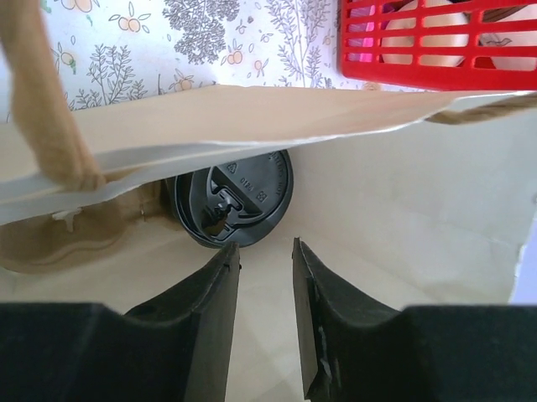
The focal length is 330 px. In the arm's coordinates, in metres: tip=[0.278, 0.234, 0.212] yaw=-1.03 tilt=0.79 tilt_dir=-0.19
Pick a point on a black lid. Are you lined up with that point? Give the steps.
Black lid: at (233, 201)
Spot straight below the gripper: (202, 206)
Offset right in the image ≈ 0.022 m
Offset up in the image ≈ 0.000 m
Image right, in the arm's axes = (cos(yaw), sin(yaw)) = (cos(-1.03), sin(-1.03)) = (0.515, -0.857)
Image up, in the arm's axes = (-sin(yaw), cos(yaw)) = (0.857, 0.515)
Move = offset right × image right + offset up × image up = 0.022 × (0.515, -0.857) + 0.000 × (0.857, 0.515) = (0.011, -0.019) m
New position = tip + move = (0.278, 0.234) + (0.011, -0.019) = (0.289, 0.215) m
Distance to move = √(0.011² + (-0.019)²) = 0.022 m
Lined up (within 0.02 m)? 0.022 ≥ 0.02, so no
